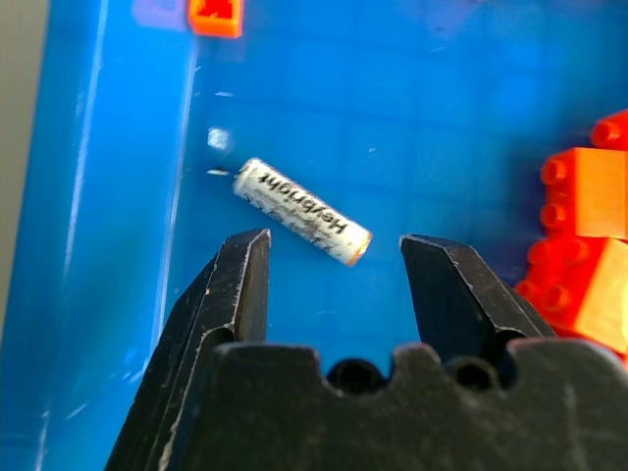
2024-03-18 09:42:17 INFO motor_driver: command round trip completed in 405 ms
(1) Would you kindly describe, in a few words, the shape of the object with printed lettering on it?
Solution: A small cylinder
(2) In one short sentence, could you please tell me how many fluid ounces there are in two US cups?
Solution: There are 16 US fluid ounces in two US cups.
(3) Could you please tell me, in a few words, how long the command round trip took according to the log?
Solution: 405 ms
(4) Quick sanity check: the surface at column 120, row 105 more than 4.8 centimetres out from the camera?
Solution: Yep
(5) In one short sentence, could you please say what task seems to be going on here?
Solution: A gripper seems to be reaching to pick up a battery.
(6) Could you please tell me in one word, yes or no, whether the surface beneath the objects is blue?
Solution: Yes
